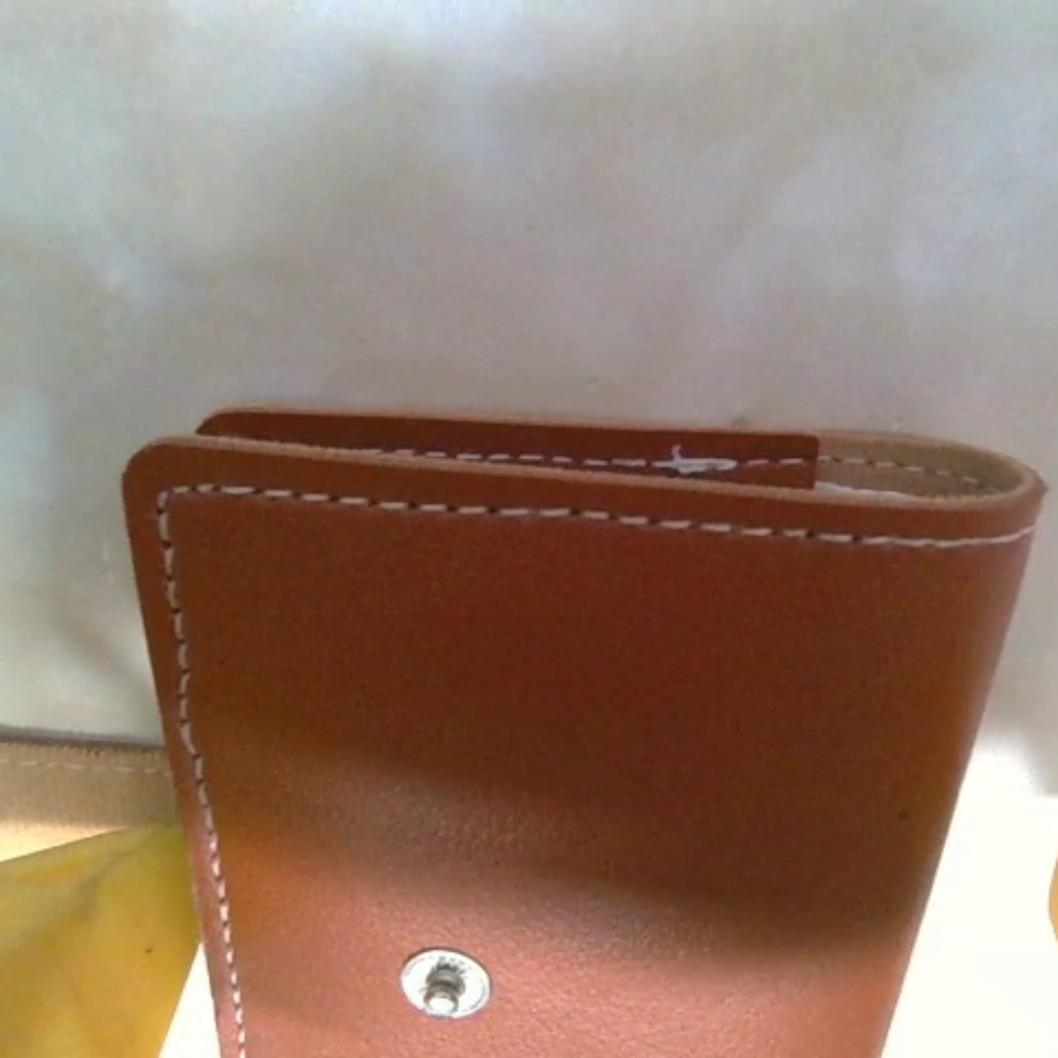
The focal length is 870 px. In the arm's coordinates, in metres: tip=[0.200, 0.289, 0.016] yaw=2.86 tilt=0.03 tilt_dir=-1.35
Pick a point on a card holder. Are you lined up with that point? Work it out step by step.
Card holder: pixel (571, 726)
Spot straight below the gripper: (629, 865)
Error right in the picture ≈ -0.005 m
Error up in the picture ≈ 0.027 m
Picture right, in the arm's axes = (cos(yaw), sin(yaw)) = (cos(2.86), sin(2.86)) = (-0.961, 0.278)
Picture up, in the arm's axes = (-sin(yaw), cos(yaw)) = (-0.278, -0.961)
Move = error right × picture right + error up × picture up = -0.005 × (-0.961, 0.278) + 0.027 × (-0.278, -0.961) = (-0.003, -0.027) m
Goal = tip + move = (0.200, 0.289) + (-0.003, -0.027) = (0.197, 0.262) m
Distance to move = √((-0.003)² + (-0.027)²) = 0.027 m
Lined up (within 0.02 m)? 0.027 ≥ 0.02, so no
